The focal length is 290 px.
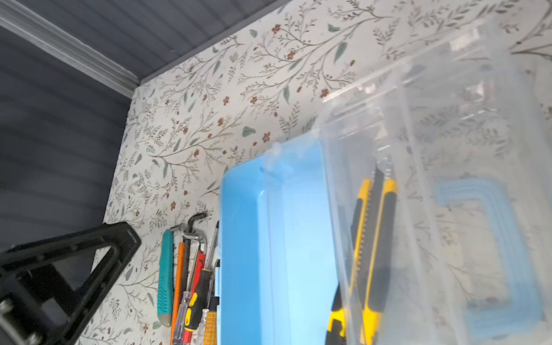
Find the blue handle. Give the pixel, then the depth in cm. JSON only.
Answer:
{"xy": [495, 254], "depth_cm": 24.7}

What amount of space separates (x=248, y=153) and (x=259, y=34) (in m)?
0.223

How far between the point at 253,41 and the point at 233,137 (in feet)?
0.585

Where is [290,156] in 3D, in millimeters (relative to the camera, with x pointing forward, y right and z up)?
(332, 16, 16)

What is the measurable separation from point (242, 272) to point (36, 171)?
602 millimetres

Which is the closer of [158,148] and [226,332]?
[226,332]

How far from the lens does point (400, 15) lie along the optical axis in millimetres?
387

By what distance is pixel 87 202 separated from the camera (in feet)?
2.452

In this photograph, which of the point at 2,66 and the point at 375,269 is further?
the point at 2,66

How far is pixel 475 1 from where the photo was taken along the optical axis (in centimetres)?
33.2

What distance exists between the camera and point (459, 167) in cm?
28.7

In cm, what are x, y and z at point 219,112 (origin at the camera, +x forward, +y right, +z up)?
(56.3, -10.6, 10.4)

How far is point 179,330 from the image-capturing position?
0.434m

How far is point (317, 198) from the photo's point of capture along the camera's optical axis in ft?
1.224

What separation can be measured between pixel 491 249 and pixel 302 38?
1.248ft

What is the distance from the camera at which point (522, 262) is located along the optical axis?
0.772 feet

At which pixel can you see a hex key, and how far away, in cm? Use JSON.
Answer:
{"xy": [194, 219], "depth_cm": 50.8}

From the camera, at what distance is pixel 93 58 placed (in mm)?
796
